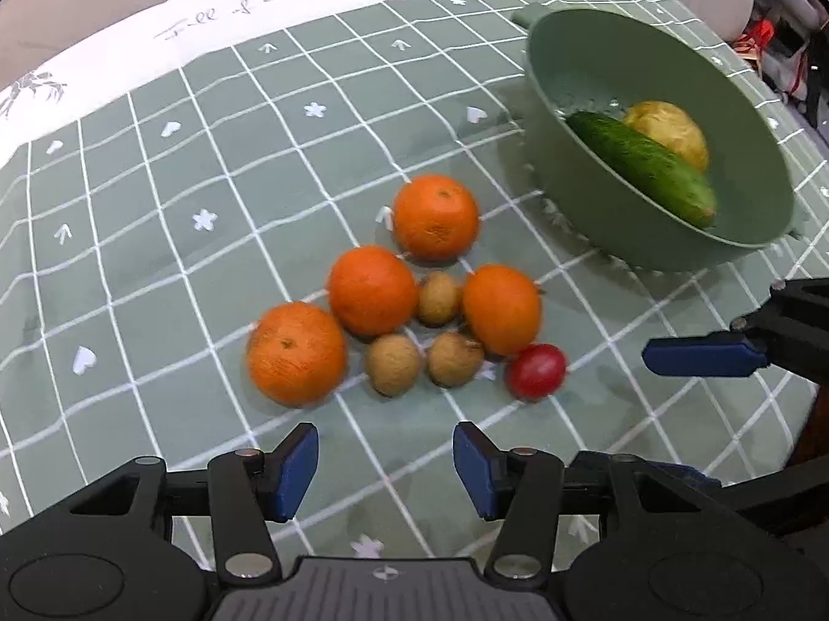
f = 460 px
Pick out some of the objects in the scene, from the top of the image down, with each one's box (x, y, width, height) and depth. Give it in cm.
green bowl: [513, 5, 289, 267]; 26.5 cm
yellow potato: [623, 101, 87, 71]; 22.6 cm
green cucumber: [566, 111, 150, 117]; 17.8 cm
orange fruit: [392, 175, 88, 86]; 21.8 cm
orange fruit: [326, 245, 93, 93]; 19.9 cm
orange fruit: [462, 264, 80, 92]; 19.9 cm
small brown fruit: [416, 272, 44, 55]; 21.6 cm
orange fruit: [246, 302, 101, 104]; 18.8 cm
small brown fruit: [427, 332, 57, 55]; 20.5 cm
small brown fruit: [366, 334, 56, 63]; 20.4 cm
red radish: [505, 344, 62, 57]; 20.7 cm

